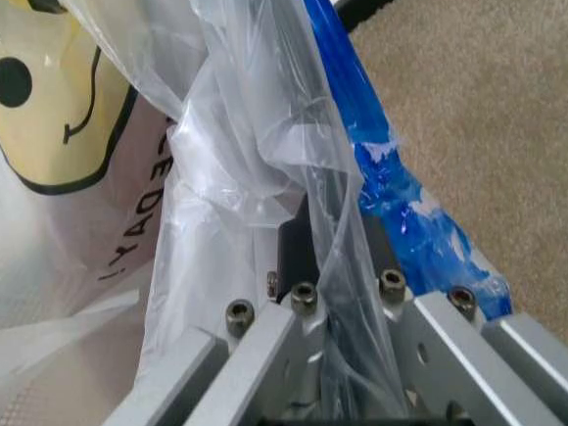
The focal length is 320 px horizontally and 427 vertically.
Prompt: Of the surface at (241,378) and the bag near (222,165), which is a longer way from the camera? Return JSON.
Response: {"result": "bag near (222,165)"}

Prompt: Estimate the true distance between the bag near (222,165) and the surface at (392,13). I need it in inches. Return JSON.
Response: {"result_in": 17.9}

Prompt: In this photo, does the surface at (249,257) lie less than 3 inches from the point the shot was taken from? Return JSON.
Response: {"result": false}

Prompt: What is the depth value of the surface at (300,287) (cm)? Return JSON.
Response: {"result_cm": 9.1}

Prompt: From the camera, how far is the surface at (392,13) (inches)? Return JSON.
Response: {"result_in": 18.8}

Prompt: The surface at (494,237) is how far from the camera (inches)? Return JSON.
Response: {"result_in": 13.6}

